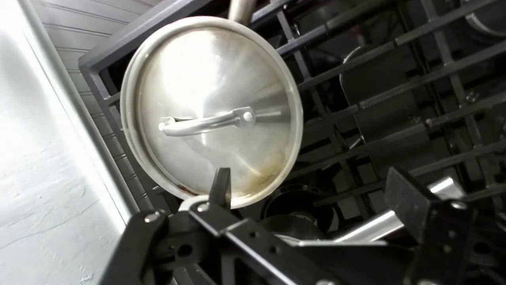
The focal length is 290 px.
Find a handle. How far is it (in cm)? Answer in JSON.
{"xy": [176, 127], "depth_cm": 24.9}
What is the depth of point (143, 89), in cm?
31.1
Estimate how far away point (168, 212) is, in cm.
46.6
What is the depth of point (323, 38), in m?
0.374
